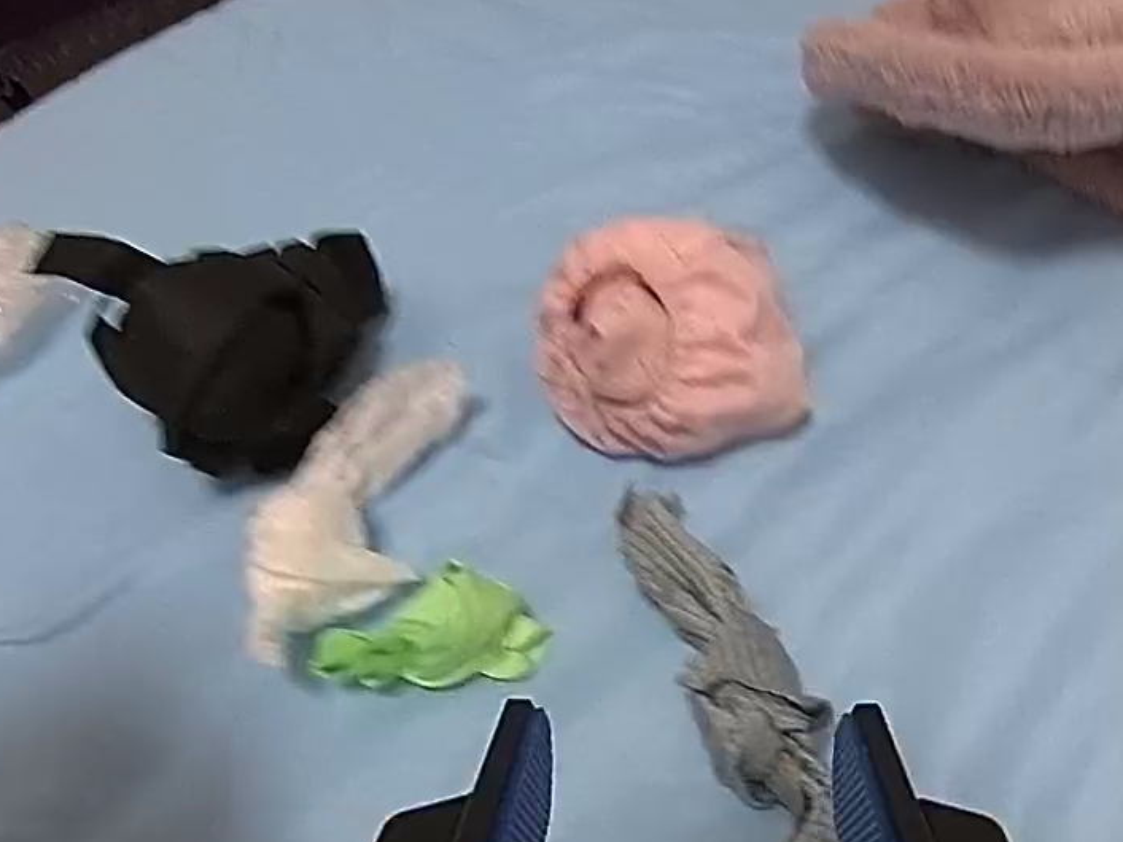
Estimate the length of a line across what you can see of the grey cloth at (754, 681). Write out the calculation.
Actual size ≈ 3.1 cm
Opposite edges: (693, 712), (792, 663)
Apparent size = √((792 - 693)² + (712 - 663)²) = 110 px
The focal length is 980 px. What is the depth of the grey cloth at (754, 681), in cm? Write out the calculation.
Distance from the camera = focal length × actual size / apparent size = 980 × 3.1 / 110 = 27.6 cm
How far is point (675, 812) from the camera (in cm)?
26.4
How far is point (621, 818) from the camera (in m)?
0.263
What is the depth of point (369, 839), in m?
0.257
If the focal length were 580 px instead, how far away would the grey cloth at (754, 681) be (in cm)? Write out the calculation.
Distance from the camera = focal length × actual size / apparent size = 580 × 3.1 / 110 = 16.3 cm
